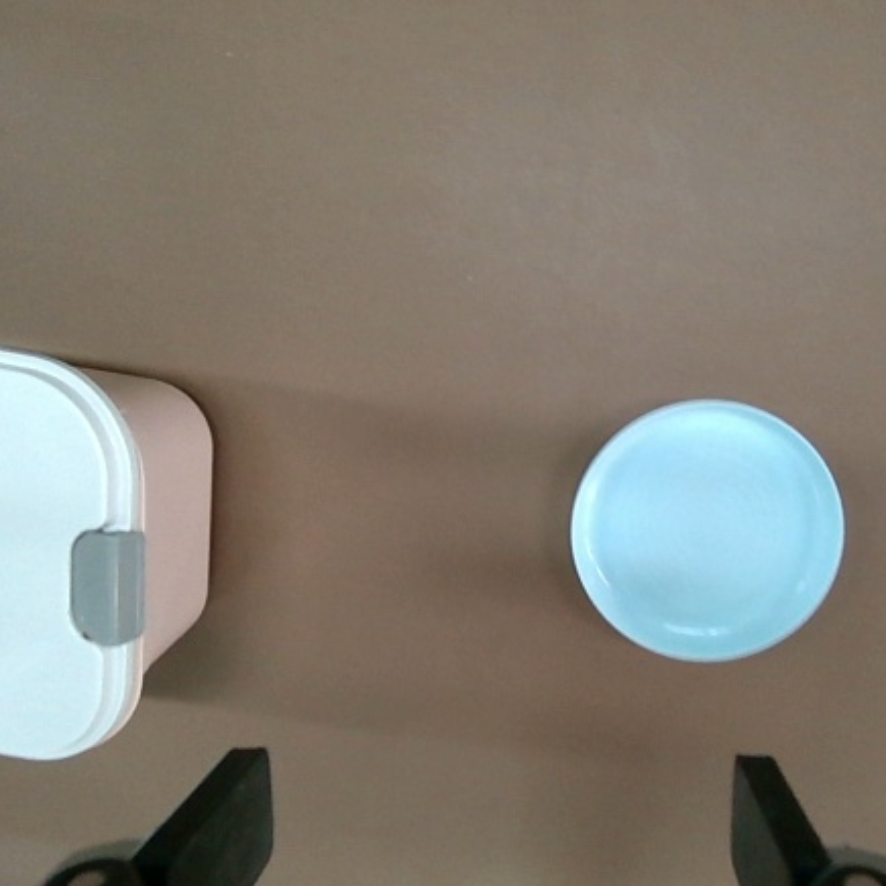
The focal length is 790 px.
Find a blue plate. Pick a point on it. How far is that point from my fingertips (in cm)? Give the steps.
Where the fingertips would meet: at (509, 772), depth ≈ 16.4 cm
Blue plate: at (707, 524), depth ≈ 55.0 cm
Forward = object depth - fingertip depth = 55.0 - 16.4 = 38.6 cm
Right of the fingertips ≈ 11.3 cm
Down from the fingertips ≈ -3.3 cm
Total distance = √(forward² + right² + down²) = √(38.6² + 11.3² + (-3.3)²) = 40.4 cm
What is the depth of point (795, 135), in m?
0.496
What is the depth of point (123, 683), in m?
0.453
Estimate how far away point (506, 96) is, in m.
0.505
